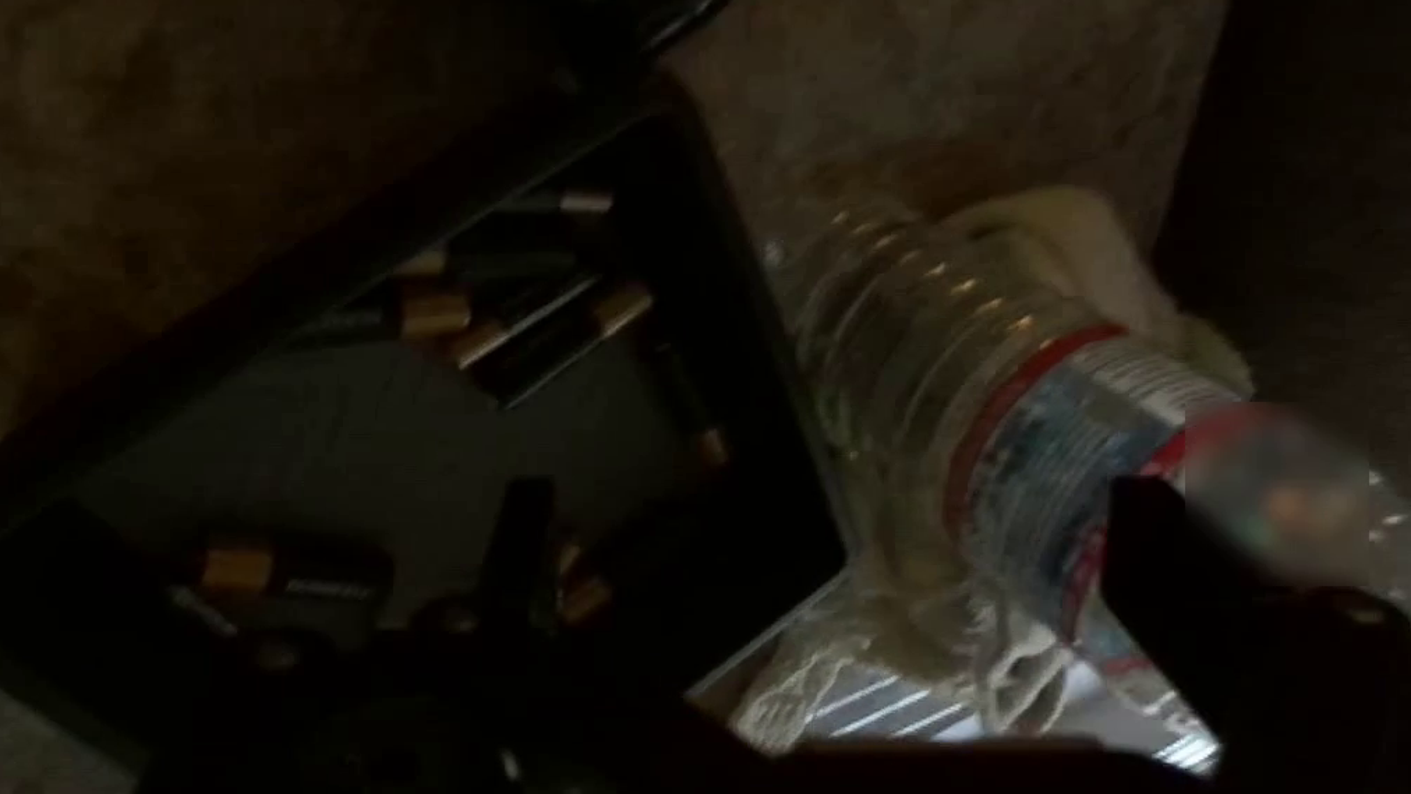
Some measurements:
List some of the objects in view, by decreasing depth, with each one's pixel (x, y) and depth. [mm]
- black and copper battery: [672, 377]; 281 mm
- black and copper battery: [516, 371]; 253 mm
- black and copper battery: [504, 313]; 243 mm
- black and copper battery: [230, 565]; 240 mm
- black and copper battery: [576, 203]; 237 mm
- black and copper battery: [529, 244]; 235 mm
- black and copper battery: [400, 310]; 222 mm

